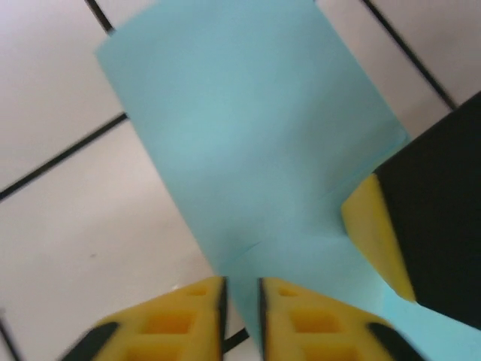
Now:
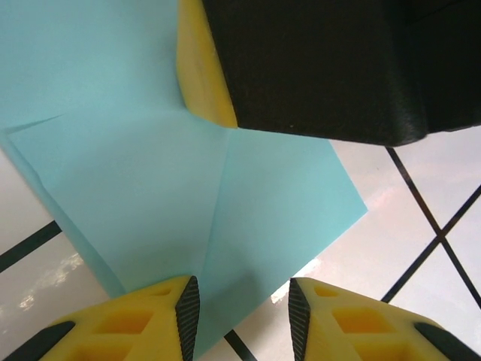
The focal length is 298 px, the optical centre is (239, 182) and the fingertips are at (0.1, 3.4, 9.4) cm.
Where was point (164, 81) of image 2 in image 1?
[328, 213]
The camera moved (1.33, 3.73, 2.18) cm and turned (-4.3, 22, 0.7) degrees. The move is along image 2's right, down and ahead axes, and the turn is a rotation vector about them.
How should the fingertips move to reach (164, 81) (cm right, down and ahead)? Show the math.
In image 1: (328, 213)
Lens distortion: small
With the camera's turn undone = (328, 213) rotated by (4.3, -22, -0.7) degrees = (211, 189)
Disparity in y = 189 - 81 = 108 px
Pixels from centre = 189 - 182 = 7 px
Depth = (focal length × move down - pixels from centre × move ahead) / disparity = (298 × 3.73 - 7 × 2.18) / 108 = (1111.54 - 15.26) / 108 = 1096.28 / 108 = 10.2 cm
Right of the camera = (x - centre x) × depth / focal length = (164 - 239) × 10.2 / 298 = -2.6 cm
Down from the camera = (y - centre y) × depth / focal length = (81 - 182) × 10.2 / 298 = -3.5 cm
From the fingertips = (right, down, depth) - fingertips = (-2.6, -3.5, 10.2) - (0.1, 3.4, 9.4) = (-2.7, -6.9, 0.8) cm
Between the fingers? no
